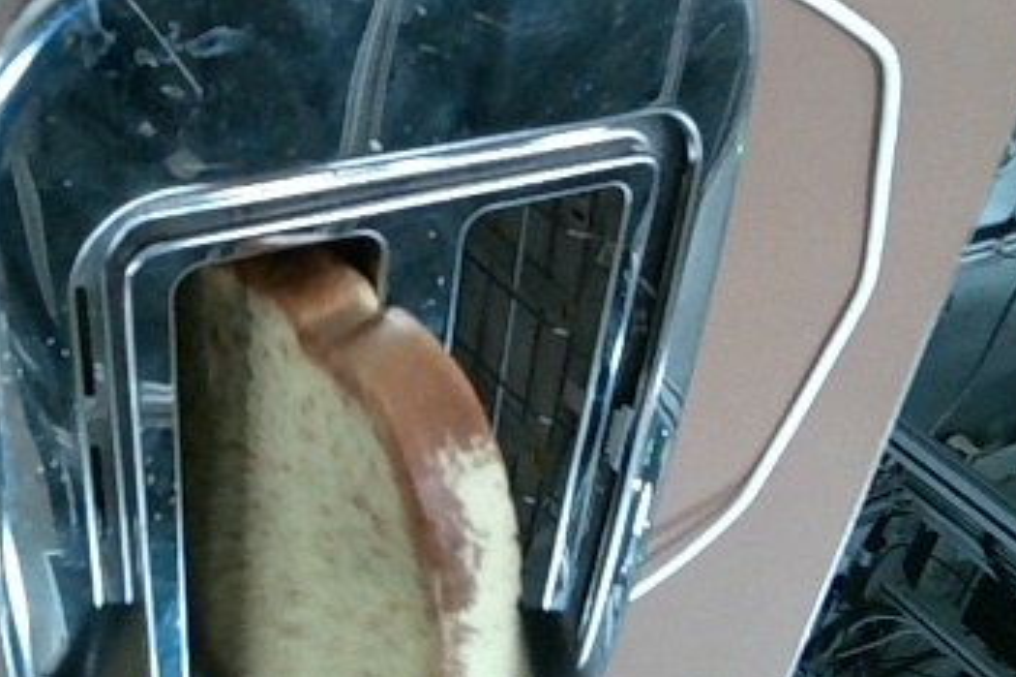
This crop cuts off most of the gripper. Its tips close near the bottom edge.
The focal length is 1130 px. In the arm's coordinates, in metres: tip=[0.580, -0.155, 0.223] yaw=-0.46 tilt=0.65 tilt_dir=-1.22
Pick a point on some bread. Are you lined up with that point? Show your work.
Bread: pixel (349, 501)
Going straight down, the gripper lands at: (216, 471)
Gap right in the picture ≈ 0.014 m
Gap up in the picture ≈ 0.007 m, ignoring height (the point only appears below the landing spot because of the viewpoint)
Picture right, in the arm's axes = (cos(yaw), sin(yaw)) = (cos(-0.46), sin(-0.46)) = (0.896, -0.444)
Picture up, in the arm's axes = (-sin(yaw), cos(yaw)) = (0.444, 0.896)
Move = gap right × picture right + gap up × picture up = 0.014 × (0.896, -0.444) + 0.007 × (0.444, 0.896) = (0.016, 0.000) m
Target = tip + move = (0.580, -0.155) + (0.016, 0.000) = (0.596, -0.155) m
Length of the move = √(0.016² + 0.000²) = 0.016 m
Lined up (within 0.02 m)? 0.016 < 0.02, so yes
